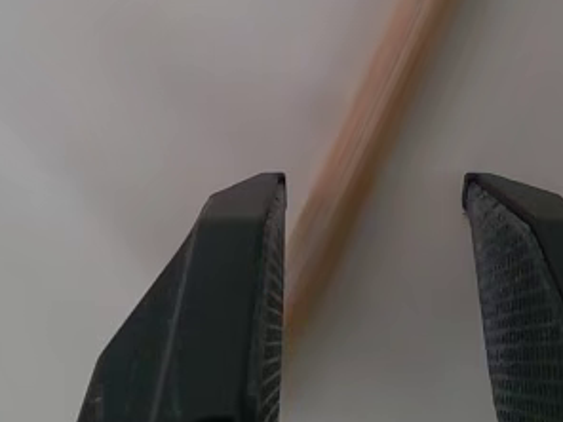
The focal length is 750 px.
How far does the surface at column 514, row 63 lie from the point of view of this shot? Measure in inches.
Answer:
3.9 in.
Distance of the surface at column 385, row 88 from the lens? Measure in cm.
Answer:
10.4 cm.
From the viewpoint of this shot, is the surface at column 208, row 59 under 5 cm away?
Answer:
Nope.
